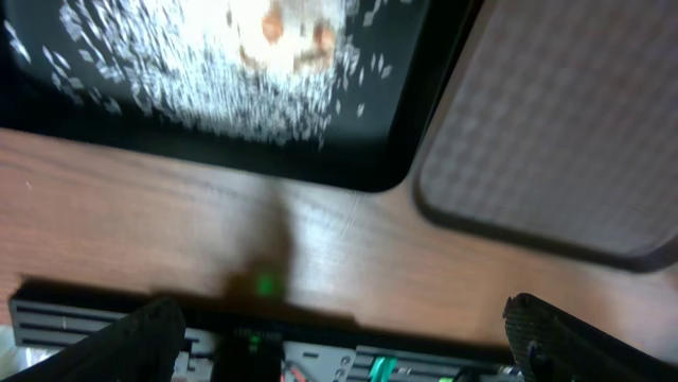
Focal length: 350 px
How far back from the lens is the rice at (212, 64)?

Approximately 0.223 meters

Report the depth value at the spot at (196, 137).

Approximately 0.242 meters

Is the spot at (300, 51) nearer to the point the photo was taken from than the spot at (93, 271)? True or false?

True

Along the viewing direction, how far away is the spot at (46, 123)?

Approximately 0.213 meters

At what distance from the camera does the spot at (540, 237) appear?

Approximately 0.316 meters

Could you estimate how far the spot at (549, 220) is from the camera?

Approximately 0.308 meters

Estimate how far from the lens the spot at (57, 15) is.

Approximately 0.205 meters

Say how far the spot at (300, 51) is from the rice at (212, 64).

Approximately 0.058 meters

